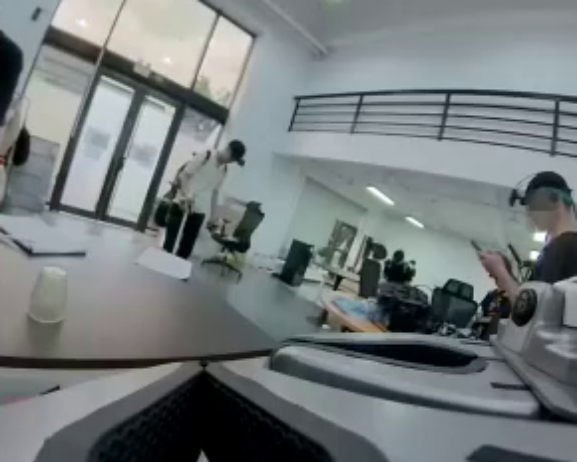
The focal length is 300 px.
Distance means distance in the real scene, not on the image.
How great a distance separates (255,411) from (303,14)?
6695mm

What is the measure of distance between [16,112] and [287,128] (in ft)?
15.957

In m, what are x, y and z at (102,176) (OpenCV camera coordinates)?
(-2.907, -0.878, 4.120)

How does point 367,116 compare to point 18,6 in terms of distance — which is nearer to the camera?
point 18,6

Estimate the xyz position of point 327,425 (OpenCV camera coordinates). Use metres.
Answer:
(0.012, 0.050, 0.074)

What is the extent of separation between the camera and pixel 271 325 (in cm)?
323.9

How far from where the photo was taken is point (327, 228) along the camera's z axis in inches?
265.92

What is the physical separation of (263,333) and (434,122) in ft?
15.309

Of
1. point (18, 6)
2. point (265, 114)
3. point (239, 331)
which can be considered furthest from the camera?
point (265, 114)

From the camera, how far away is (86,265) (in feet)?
2.508

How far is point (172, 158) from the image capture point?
4.904 m

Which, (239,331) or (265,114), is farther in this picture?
(265,114)

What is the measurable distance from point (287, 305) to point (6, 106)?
3.951 metres

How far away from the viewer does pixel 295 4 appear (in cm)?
501.3

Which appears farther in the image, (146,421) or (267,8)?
(267,8)

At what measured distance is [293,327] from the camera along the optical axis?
3.468m

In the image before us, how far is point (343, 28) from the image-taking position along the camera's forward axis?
545.1cm

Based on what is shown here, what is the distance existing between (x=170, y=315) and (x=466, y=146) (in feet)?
15.256

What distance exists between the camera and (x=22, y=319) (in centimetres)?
40.4

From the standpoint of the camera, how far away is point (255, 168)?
18.910 feet

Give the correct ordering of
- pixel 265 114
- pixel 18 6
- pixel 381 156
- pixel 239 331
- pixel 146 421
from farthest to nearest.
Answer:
pixel 265 114
pixel 381 156
pixel 18 6
pixel 239 331
pixel 146 421

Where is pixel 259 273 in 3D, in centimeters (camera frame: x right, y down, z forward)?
(-50.9, 78.8, 556.1)

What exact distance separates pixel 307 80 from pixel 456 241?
4.253m
